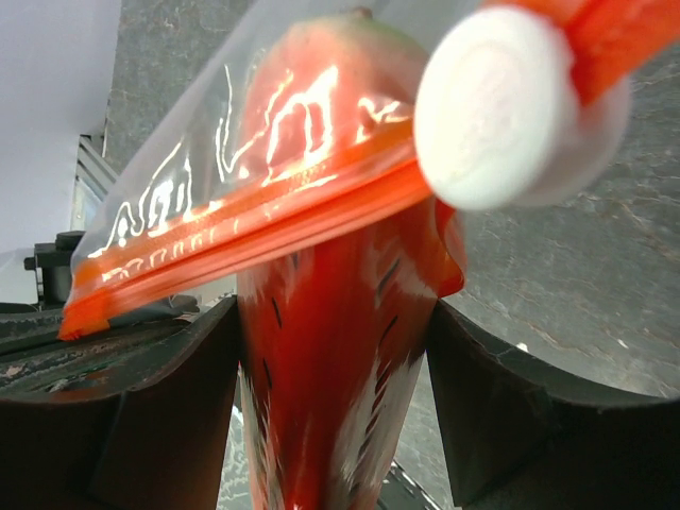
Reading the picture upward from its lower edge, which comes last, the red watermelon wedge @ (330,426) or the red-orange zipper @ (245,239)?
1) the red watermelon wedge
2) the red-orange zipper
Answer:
2)
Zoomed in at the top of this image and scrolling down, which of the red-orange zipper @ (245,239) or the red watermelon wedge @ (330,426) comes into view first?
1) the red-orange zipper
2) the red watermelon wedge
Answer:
1)
